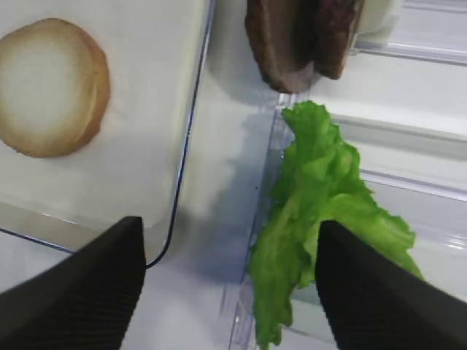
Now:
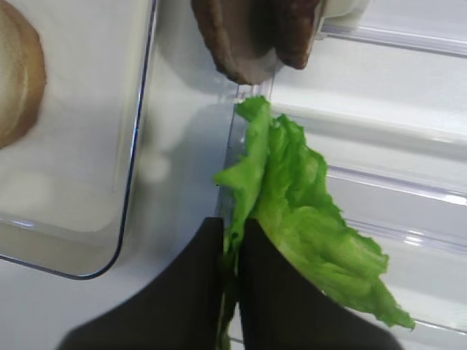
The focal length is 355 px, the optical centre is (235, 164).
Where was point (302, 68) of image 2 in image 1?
[337, 78]
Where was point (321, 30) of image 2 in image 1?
[354, 46]
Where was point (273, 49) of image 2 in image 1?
[311, 62]
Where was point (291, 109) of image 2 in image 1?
hidden
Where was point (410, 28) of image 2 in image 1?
[436, 44]
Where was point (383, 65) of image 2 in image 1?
[411, 77]
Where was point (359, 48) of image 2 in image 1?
[389, 62]
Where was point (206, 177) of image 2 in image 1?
[246, 180]
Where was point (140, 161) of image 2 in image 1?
[188, 165]
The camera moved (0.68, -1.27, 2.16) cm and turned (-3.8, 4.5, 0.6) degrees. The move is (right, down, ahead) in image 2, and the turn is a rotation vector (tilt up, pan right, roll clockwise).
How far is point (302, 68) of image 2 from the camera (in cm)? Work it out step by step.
Same point in image 1: (337, 78)
Lens distortion: small
Corrected for the turn = (337, 78) rotated by (3.8, -4.5, -0.6) degrees = (308, 54)
Disparity in y = 54 - 68 = -14 px
Pixels from centre = 54 - 164 = -110 px
Depth = (focal length * move down - pixels from centre * move ahead) / disparity = (355 * (-1.27) - (-110) * 2.16) / (-14) = (-450.85 - (-237.6)) / (-14) = -213.25 / (-14) = 15.2 cm
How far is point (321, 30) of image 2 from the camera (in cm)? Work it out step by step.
Same point in image 1: (354, 46)
Lens distortion: small
Corrected for the turn = (354, 46) rotated by (3.8, -4.5, -0.6) degrees = (325, 21)
Disparity in y = 21 - 30 = -9 px, too small to triangulate
Depth by eye ≈ 19.2 cm
